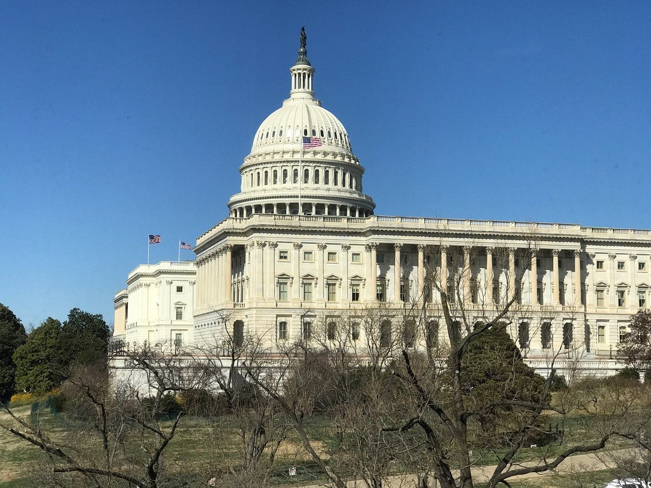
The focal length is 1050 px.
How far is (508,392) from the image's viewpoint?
4453 centimetres

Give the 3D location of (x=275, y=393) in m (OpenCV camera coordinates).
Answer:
(-1.40, 4.19, 29.50)

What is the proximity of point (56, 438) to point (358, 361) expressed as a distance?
57.9 ft

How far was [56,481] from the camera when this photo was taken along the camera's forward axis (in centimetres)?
2811

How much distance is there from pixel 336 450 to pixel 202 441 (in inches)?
707

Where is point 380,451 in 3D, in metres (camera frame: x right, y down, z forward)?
(1.53, 5.76, 29.20)

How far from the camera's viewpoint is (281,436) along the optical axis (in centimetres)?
3766

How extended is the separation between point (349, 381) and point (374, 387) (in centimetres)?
1429

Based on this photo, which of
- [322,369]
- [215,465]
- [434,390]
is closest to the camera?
[434,390]

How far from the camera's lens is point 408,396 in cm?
3712

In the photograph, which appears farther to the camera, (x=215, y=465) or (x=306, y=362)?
(x=306, y=362)

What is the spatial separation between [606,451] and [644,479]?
41.1 feet

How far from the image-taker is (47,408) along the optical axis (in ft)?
244

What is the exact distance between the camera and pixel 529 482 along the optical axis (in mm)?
44719

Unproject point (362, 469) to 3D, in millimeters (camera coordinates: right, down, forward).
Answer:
(940, 5695, 26609)

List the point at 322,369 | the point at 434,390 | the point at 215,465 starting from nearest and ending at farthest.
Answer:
the point at 434,390, the point at 215,465, the point at 322,369

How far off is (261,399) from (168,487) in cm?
441

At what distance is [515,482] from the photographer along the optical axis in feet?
147

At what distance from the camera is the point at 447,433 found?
36.6 metres

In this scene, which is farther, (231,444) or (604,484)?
(231,444)

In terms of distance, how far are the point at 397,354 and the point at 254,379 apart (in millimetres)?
34509

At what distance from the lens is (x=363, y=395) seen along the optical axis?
48.2 meters

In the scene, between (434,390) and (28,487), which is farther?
(28,487)
